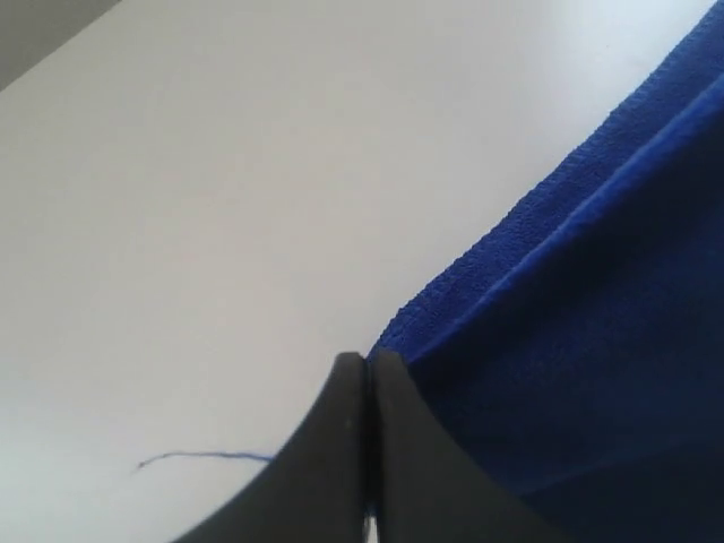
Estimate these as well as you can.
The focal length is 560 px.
The spot at pixel [148, 518] has a depth from the camera of 20.5cm.
The spot at pixel [162, 406] sits 22.4cm from the camera.
Of the spot at pixel [19, 102] and the spot at pixel [406, 477], the lower depth value goes to the spot at pixel [406, 477].
